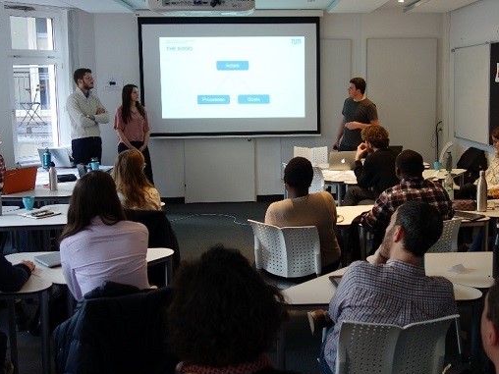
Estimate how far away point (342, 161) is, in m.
8.367
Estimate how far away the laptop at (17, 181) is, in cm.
682.8
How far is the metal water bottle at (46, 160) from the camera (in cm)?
818.0
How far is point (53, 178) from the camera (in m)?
6.992
